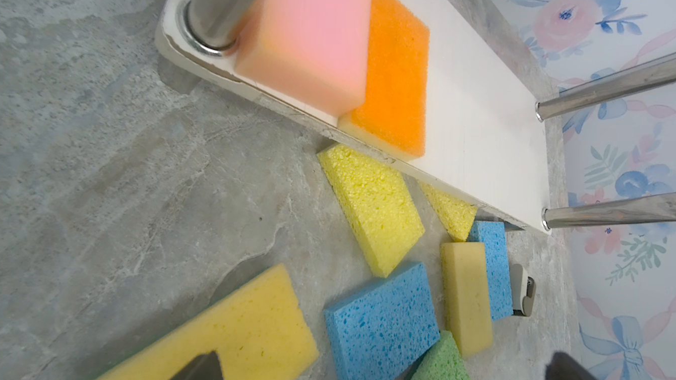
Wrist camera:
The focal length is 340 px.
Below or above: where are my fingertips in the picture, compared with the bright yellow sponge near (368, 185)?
The fingertips appear below the bright yellow sponge near (368, 185) in the picture.

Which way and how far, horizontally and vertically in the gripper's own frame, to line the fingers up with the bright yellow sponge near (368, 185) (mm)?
You'd move 14 millimetres to the left and 59 millimetres down.

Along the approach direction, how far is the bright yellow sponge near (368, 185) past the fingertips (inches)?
8.2 inches forward.

